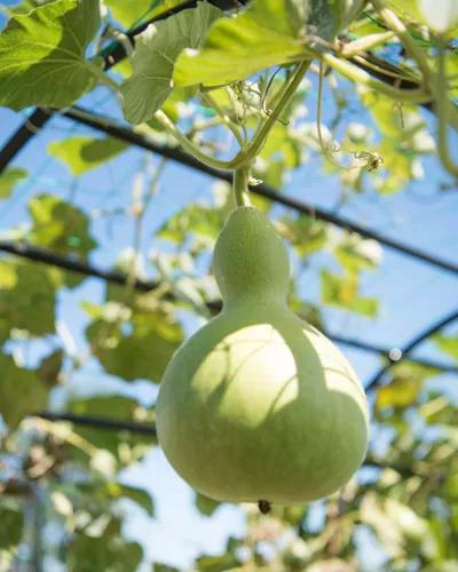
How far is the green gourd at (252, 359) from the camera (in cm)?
56.3
